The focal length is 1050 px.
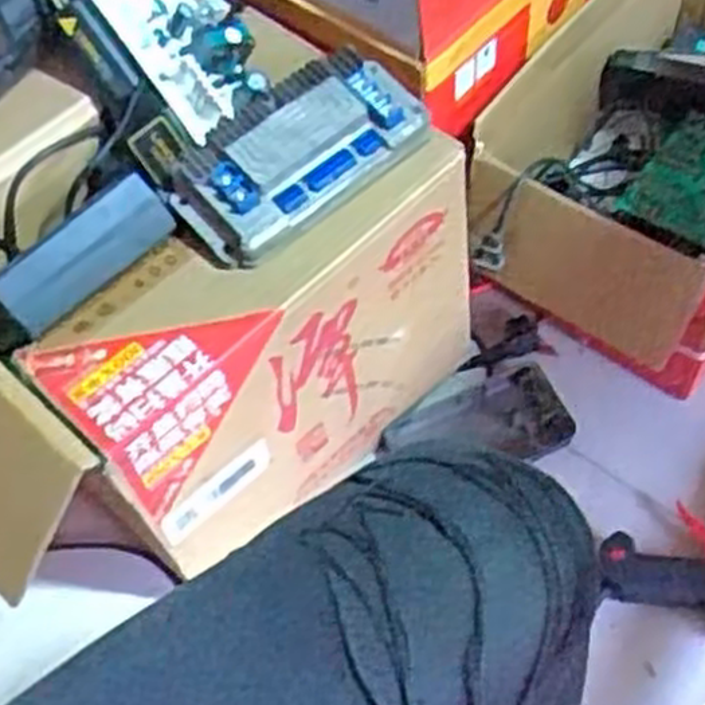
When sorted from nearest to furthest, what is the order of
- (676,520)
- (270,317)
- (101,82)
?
(270,317) < (101,82) < (676,520)

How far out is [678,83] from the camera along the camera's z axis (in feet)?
3.209

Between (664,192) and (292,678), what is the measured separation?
0.637 metres

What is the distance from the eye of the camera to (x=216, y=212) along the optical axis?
69.2cm

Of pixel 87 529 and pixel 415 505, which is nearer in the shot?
pixel 415 505

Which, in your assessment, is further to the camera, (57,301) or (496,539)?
(57,301)

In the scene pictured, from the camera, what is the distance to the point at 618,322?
32.86 inches

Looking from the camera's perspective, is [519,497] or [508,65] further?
[508,65]

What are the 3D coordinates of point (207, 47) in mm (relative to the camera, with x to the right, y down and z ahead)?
(-101, -214, 740)

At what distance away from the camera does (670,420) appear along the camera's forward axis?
98.3cm

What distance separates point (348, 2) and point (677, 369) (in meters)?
0.418

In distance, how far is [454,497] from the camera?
1.323ft

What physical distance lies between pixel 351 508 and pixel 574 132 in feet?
2.226

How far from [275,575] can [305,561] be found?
1.2 cm

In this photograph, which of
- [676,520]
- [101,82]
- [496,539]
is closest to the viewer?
[496,539]

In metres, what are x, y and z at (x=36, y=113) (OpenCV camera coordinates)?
(-0.230, -0.176, 0.787)

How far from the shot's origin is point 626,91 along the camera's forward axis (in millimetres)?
997

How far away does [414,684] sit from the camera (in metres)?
0.375

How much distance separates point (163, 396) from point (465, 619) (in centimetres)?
31.7

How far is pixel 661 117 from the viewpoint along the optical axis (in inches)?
39.40

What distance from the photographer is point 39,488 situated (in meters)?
0.654

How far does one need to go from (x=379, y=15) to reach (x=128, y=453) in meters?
0.389

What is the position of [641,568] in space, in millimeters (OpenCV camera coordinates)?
(227, 170, 819)
